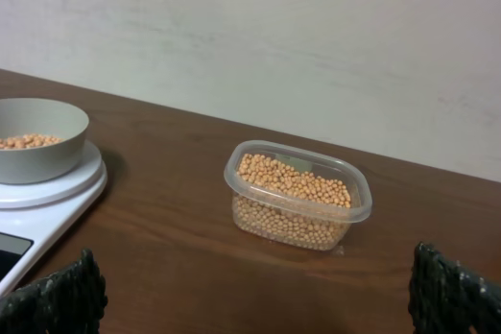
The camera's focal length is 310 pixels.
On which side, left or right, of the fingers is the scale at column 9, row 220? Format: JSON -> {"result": "left"}
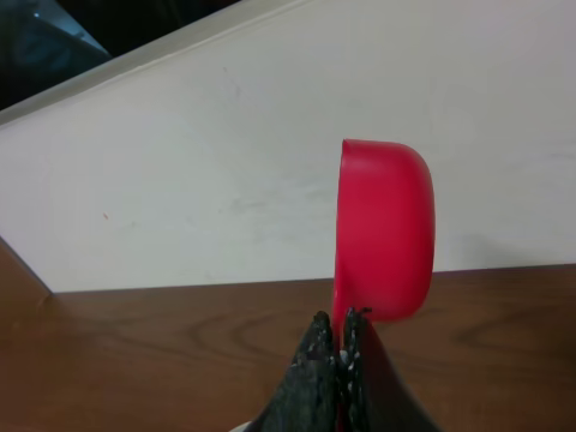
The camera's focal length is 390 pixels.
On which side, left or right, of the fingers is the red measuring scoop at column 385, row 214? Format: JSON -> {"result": "right"}
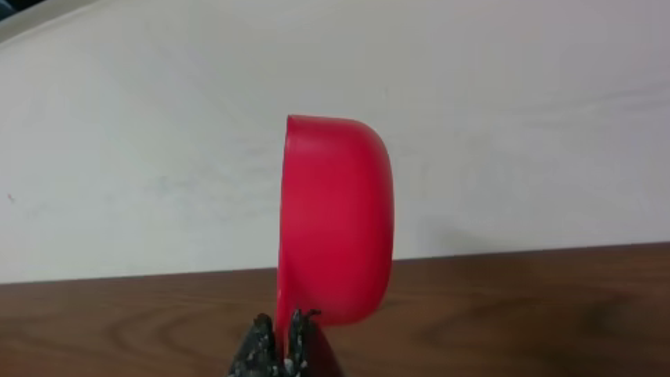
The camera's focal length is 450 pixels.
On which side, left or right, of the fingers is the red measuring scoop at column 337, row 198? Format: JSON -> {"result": "right"}
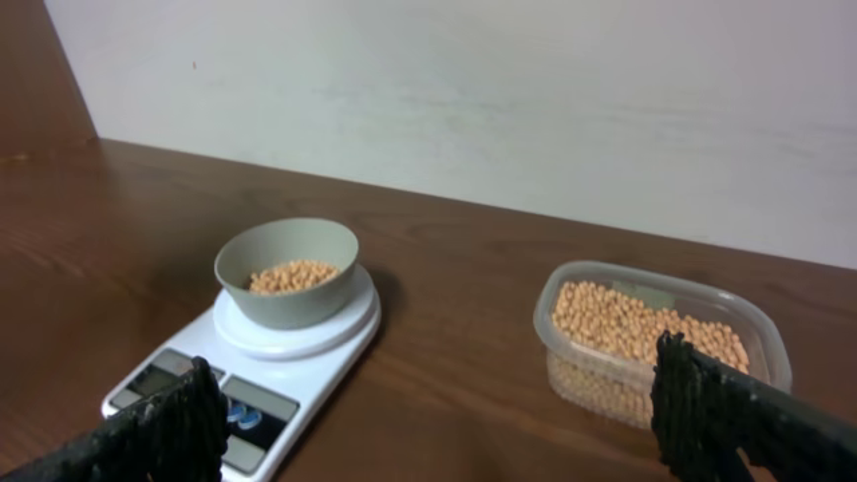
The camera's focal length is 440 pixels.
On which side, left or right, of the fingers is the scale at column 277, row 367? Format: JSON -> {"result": "left"}
